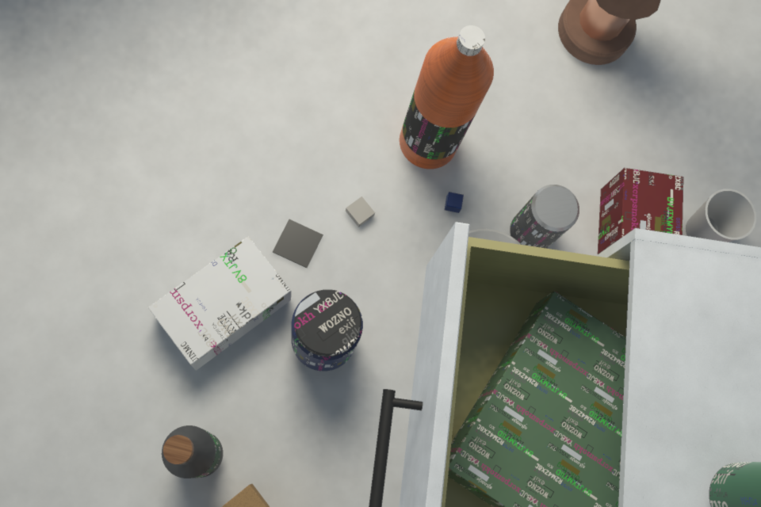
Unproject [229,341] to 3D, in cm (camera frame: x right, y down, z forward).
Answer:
(-20.1, 11.8, 111.7)

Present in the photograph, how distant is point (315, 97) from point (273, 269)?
29.2cm

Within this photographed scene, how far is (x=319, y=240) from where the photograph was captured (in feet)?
3.91

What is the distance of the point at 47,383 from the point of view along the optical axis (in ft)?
3.63

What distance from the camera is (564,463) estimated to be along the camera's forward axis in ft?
2.44

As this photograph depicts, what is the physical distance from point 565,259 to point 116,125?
747 millimetres

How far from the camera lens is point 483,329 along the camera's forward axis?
82.9 centimetres

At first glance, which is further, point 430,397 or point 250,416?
point 250,416

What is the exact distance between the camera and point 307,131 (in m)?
1.24

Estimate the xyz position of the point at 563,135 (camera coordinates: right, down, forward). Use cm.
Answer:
(27.8, -18.0, 127.6)

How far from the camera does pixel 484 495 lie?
29.28 inches

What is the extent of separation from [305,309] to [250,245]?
14.5 centimetres

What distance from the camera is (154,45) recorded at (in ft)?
4.08

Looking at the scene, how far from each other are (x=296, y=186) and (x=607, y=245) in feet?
1.49

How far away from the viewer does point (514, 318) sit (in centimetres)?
83.6

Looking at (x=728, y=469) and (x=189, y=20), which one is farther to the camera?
(x=189, y=20)

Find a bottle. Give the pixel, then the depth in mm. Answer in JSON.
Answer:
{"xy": [446, 98], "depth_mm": 1014}

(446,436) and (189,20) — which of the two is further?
(189,20)
